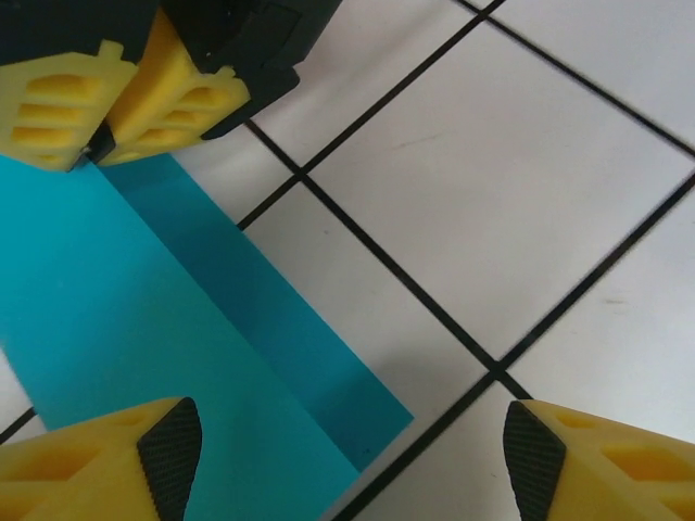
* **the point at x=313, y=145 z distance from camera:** 170 millimetres
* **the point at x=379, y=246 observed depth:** 154 millimetres
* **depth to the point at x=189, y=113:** 107 millimetres
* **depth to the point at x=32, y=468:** 66 millimetres
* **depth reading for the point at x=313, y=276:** 155 millimetres
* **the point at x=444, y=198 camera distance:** 155 millimetres
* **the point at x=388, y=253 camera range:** 152 millimetres
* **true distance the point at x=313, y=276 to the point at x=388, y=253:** 28 millimetres
